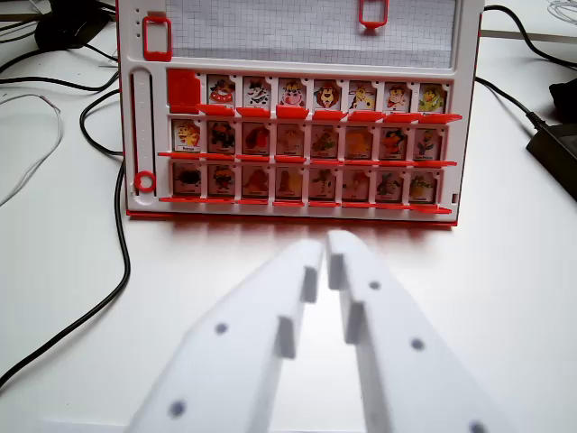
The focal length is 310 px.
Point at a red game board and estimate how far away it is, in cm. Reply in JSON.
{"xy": [293, 117], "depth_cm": 26.9}
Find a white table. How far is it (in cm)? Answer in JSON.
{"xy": [514, 271], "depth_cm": 27.3}
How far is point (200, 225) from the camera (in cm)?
29.4
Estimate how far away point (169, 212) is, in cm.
29.1
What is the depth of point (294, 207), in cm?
29.0
